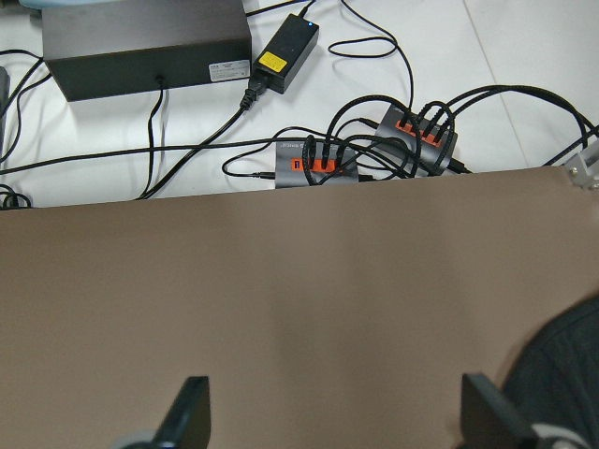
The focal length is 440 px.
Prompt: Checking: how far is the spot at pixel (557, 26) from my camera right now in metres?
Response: 0.644

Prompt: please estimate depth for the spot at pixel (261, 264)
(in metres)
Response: 0.375

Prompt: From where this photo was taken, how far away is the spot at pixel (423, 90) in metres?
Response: 0.563

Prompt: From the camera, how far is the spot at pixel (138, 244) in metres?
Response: 0.367

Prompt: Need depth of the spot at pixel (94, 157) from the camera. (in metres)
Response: 0.442

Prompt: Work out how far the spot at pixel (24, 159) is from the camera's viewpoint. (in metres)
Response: 0.448

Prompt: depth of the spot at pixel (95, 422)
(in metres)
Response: 0.312

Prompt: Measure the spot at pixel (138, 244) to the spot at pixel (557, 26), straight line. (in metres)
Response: 0.667

